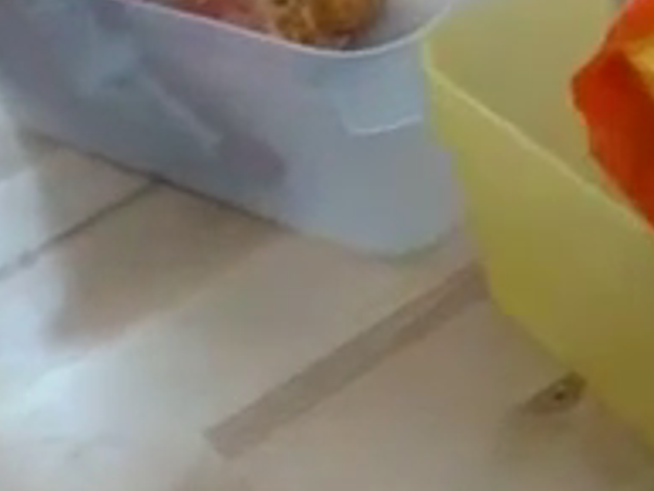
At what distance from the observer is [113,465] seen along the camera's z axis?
25.1 cm

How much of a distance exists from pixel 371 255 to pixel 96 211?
0.288ft

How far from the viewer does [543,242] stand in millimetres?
221

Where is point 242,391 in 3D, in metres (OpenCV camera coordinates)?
(-0.020, 0.035, 0.262)

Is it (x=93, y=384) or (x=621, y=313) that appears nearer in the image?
(x=621, y=313)

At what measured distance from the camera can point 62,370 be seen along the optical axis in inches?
10.96

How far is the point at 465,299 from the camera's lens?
0.271 meters

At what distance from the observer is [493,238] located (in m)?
0.244

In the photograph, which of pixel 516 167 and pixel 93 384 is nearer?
pixel 516 167

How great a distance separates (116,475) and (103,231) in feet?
0.296

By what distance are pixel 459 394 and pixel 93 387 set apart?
91 mm

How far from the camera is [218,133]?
291 mm

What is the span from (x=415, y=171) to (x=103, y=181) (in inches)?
4.44

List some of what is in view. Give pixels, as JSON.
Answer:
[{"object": "clear tray", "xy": [177, 96]}]

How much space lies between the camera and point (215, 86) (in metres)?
0.276

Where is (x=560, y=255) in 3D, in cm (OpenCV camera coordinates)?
(4.6, 0.2, 21.8)

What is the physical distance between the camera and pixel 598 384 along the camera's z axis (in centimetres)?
23.5
